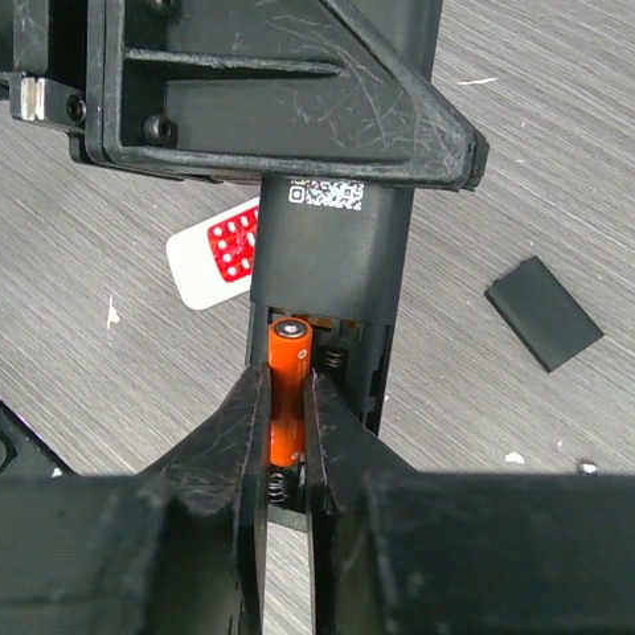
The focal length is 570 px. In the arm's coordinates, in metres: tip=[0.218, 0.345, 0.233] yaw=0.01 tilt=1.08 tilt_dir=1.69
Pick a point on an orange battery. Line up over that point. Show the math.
Orange battery: at (290, 355)
Spot straight below the gripper: (289, 383)
Offset right in the picture ≈ 0.005 m
Offset up in the picture ≈ 0.006 m
Picture right, in the arm's axes = (cos(yaw), sin(yaw)) = (cos(0.01), sin(0.01)) = (1.000, 0.010)
Picture up, in the arm's axes = (-sin(yaw), cos(yaw)) = (-0.010, 1.000)
Move = offset right * picture right + offset up * picture up = 0.005 * (1.000, 0.010) + 0.006 * (-0.010, 1.000) = (0.005, 0.006) m
Goal = tip + move = (0.218, 0.345) + (0.005, 0.006) = (0.223, 0.351) m
Distance to move = sqrt(0.005^2 + 0.006^2) = 0.008 m
Lined up to begin with (within 0.02 m)? 0.008 < 0.02, so yes
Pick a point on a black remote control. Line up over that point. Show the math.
Black remote control: at (326, 252)
Spot straight below the gripper: (289, 383)
Offset right in the picture ≈ 0.012 m
Offset up in the picture ≈ 0.031 m
Picture right, in the arm's axes = (cos(yaw), sin(yaw)) = (cos(0.01), sin(0.01)) = (1.000, 0.010)
Picture up, in the arm's axes = (-sin(yaw), cos(yaw)) = (-0.010, 1.000)
Move = offset right * picture right + offset up * picture up = 0.012 * (1.000, 0.010) + 0.031 * (-0.010, 1.000) = (0.012, 0.031) m
Goal = tip + move = (0.218, 0.345) + (0.012, 0.031) = (0.230, 0.376) m
Distance to move = sqrt(0.012^2 + 0.031^2) = 0.033 m
Lined up to begin with (within 0.02 m)? 0.033 >= 0.02, so no
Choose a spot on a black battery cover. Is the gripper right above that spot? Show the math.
Black battery cover: at (544, 312)
Spot straight below the gripper: (289, 383)
Offset right in the picture ≈ 0.107 m
Offset up in the picture ≈ 0.056 m
Picture right, in the arm's axes = (cos(yaw), sin(yaw)) = (cos(0.01), sin(0.01)) = (1.000, 0.010)
Picture up, in the arm's axes = (-sin(yaw), cos(yaw)) = (-0.010, 1.000)
Move = offset right * picture right + offset up * picture up = 0.107 * (1.000, 0.010) + 0.056 * (-0.010, 1.000) = (0.106, 0.057) m
Goal = tip + move = (0.218, 0.345) + (0.106, 0.057) = (0.324, 0.402) m
Distance to move = sqrt(0.106^2 + 0.057^2) = 0.120 m
Lined up (within 0.02 m)? 0.120 >= 0.02, so no
